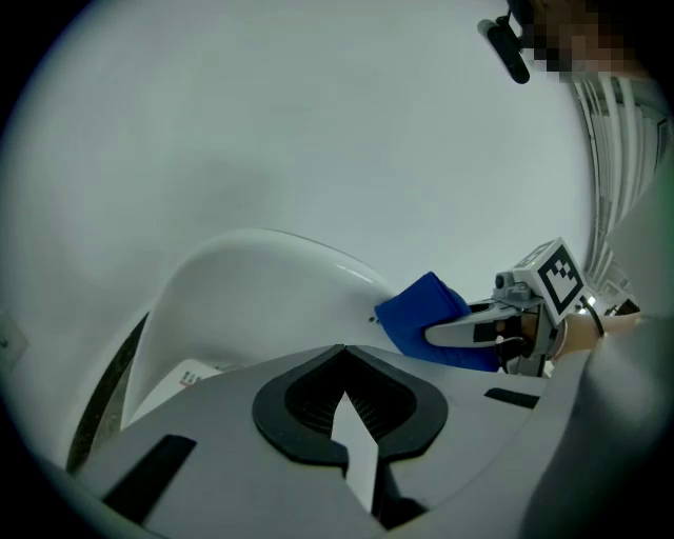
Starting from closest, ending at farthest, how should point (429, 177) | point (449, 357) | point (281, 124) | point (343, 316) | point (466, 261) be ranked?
point (449, 357), point (343, 316), point (281, 124), point (429, 177), point (466, 261)

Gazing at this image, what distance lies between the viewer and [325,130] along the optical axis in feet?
1.166

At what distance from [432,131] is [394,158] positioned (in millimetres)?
184

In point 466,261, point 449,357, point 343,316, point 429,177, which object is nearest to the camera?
point 449,357

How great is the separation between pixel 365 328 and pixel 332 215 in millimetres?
306

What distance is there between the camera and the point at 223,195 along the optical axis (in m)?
0.361

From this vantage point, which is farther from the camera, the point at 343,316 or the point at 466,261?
the point at 466,261

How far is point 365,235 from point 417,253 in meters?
0.186

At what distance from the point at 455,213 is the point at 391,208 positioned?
0.253 meters

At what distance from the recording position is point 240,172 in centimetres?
35.5

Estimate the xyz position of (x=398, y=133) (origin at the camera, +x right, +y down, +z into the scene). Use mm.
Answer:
(174, -405, 375)

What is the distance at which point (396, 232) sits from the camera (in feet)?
1.494

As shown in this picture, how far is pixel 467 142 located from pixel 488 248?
428mm

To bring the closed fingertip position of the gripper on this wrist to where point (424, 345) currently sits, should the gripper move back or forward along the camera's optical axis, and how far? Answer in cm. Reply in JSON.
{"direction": "forward", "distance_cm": 5.7}

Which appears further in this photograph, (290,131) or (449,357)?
(290,131)

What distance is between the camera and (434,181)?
42.8 cm

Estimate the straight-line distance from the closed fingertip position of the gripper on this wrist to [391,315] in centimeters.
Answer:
10.5

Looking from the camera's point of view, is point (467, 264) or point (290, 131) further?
point (467, 264)

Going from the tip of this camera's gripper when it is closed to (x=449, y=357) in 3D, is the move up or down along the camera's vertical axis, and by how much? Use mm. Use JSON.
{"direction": "down", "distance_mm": 49}

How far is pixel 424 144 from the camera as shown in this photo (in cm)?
39.3

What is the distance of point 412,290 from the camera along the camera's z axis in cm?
18.1

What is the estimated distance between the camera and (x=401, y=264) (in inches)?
19.15

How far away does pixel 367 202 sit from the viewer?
16.58 inches

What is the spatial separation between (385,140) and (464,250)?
1.544ft

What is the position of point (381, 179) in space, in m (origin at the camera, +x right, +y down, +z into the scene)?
(0.117, -0.252, 0.409)

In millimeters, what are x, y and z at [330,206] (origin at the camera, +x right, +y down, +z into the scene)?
(-27, -166, 412)

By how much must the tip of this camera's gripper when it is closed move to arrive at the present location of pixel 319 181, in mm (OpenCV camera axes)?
(-63, -284, 280)
